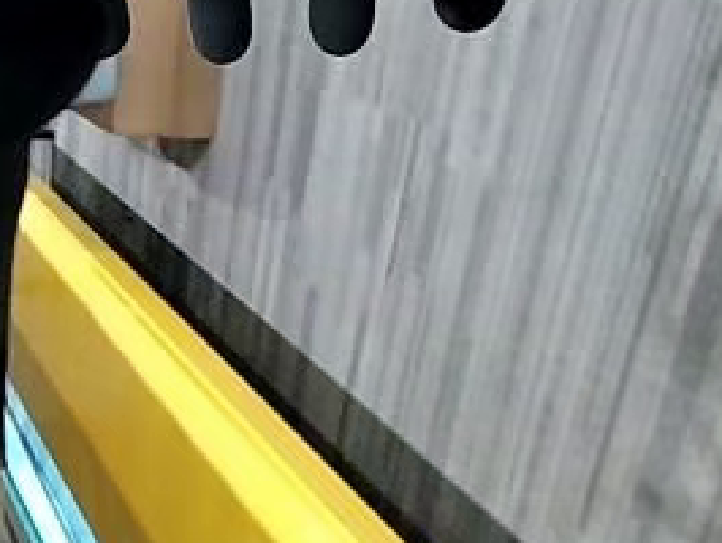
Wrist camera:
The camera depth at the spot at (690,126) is 612 mm.
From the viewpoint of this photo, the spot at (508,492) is 793 mm away.
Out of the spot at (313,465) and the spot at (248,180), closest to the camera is the spot at (313,465).
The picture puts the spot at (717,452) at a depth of 640 mm.
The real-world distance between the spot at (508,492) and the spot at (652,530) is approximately 136 mm.
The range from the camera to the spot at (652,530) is 690 mm.
